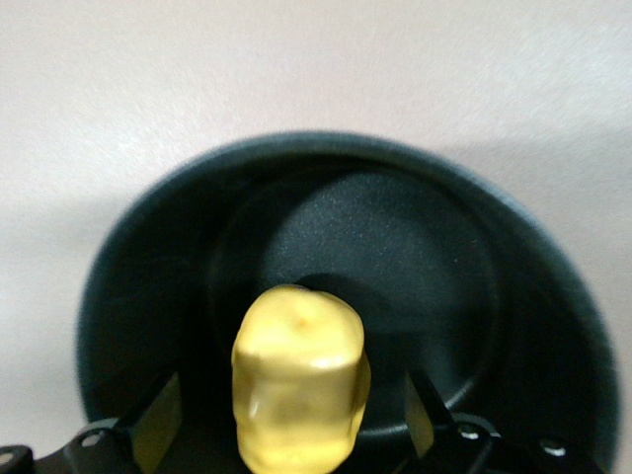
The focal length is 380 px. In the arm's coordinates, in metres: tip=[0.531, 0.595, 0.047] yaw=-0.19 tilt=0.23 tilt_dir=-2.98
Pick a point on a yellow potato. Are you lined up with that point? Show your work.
Yellow potato: pixel (301, 390)
Where the gripper would land: (293, 377)
Error right in the image ≈ 0.007 m
Error up in the image ≈ 0.003 m
Image right, in the arm's axes = (cos(yaw), sin(yaw)) = (cos(-0.19), sin(-0.19)) = (0.982, -0.189)
Image up, in the arm's axes = (-sin(yaw), cos(yaw)) = (0.189, 0.982)
Move = error right × image right + error up × image up = 0.007 × (0.982, -0.189) + 0.003 × (0.189, 0.982) = (0.007, 0.002) m
New position = tip + move = (0.531, 0.595) + (0.007, 0.002) = (0.538, 0.597) m
Distance to move = √(0.007² + 0.002²) = 0.007 m
Lined up (within 0.02 m)? 0.007 < 0.02, so yes
